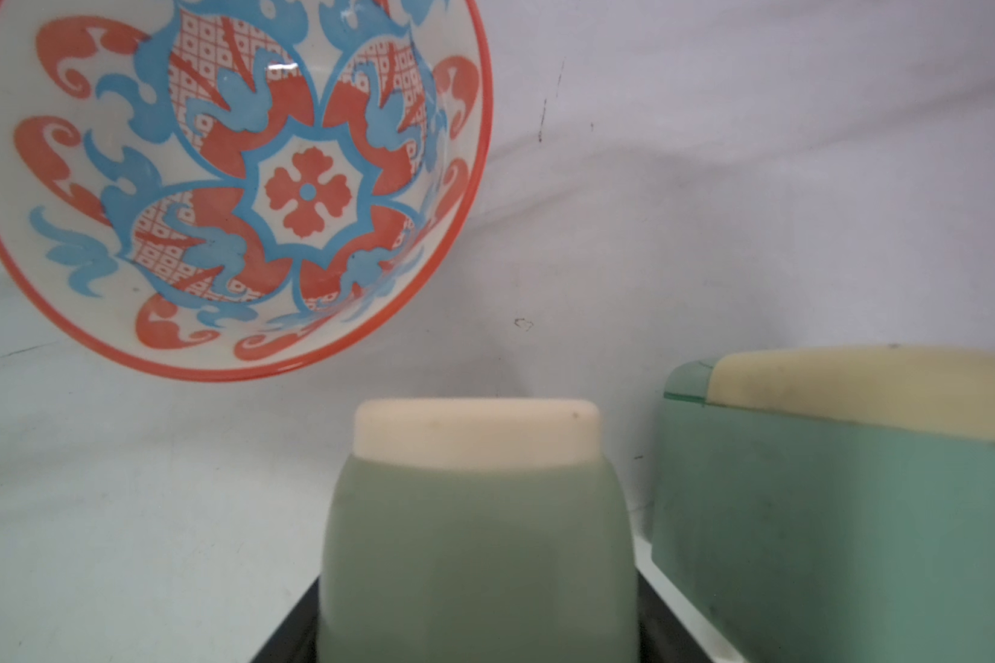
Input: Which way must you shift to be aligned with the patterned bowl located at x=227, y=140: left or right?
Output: left
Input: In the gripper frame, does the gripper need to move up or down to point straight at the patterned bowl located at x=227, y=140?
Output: up
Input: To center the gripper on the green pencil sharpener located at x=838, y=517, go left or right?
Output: right
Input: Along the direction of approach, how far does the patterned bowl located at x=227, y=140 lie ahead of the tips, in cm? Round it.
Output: 8 centimetres
